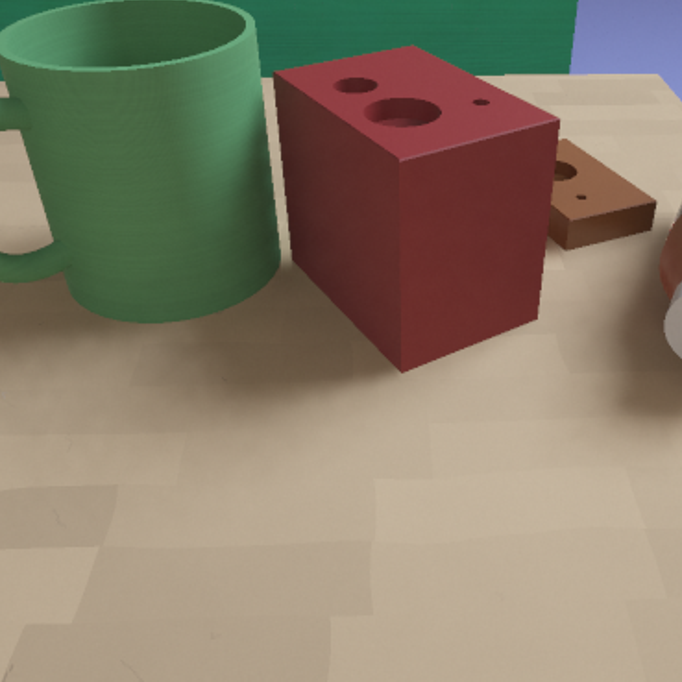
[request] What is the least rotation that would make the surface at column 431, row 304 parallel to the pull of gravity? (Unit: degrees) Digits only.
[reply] 0
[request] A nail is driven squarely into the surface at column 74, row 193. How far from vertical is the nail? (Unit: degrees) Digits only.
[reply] 90
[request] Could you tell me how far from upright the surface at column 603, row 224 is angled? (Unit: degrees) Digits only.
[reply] 0
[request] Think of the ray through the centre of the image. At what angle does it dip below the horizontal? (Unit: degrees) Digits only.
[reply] 37
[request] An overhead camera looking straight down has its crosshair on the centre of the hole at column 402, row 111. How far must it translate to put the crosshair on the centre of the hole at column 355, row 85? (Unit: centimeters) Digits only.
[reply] 3
